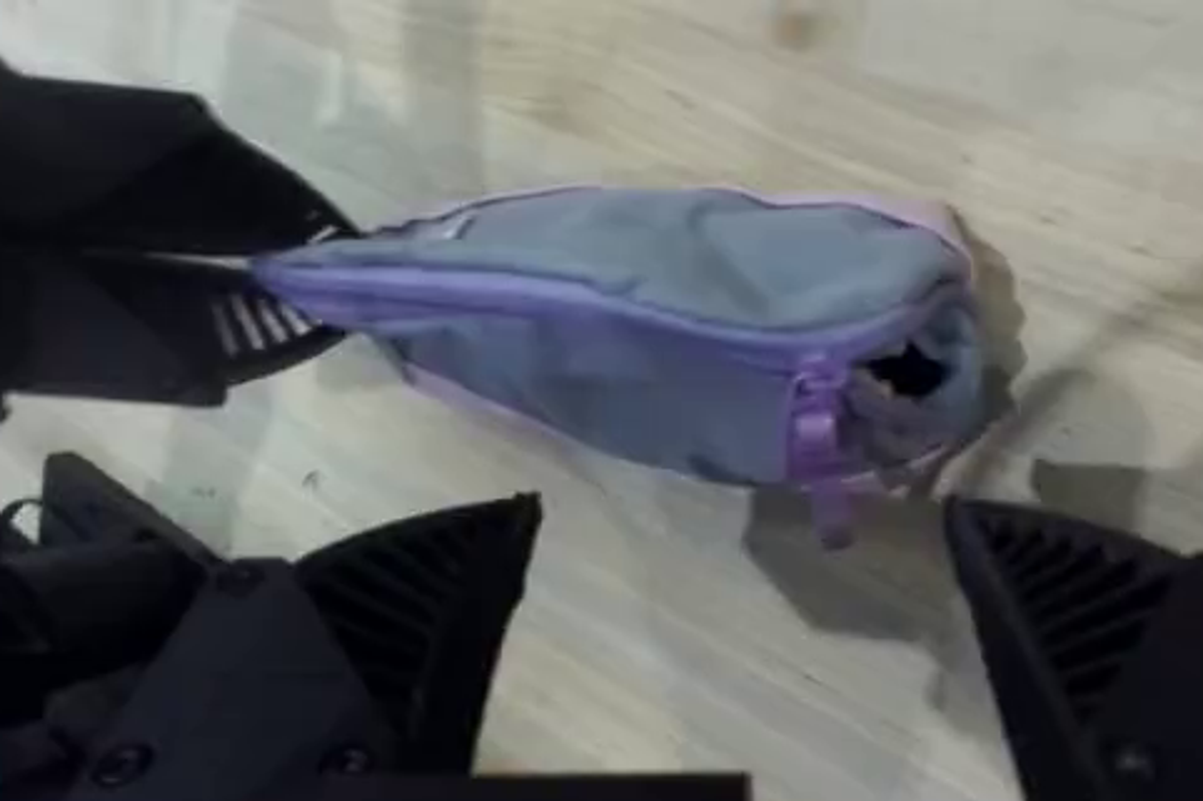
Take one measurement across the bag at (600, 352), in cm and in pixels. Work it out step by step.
Actual span ≈ 16.0 cm
Opposite edges: (383, 338), (980, 378)
Span in the image = sqrt((980 - 383)^2 + (378 - 338)^2) = 598 px
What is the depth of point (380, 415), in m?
0.379
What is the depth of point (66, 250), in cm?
25.3
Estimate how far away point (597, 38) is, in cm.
30.9
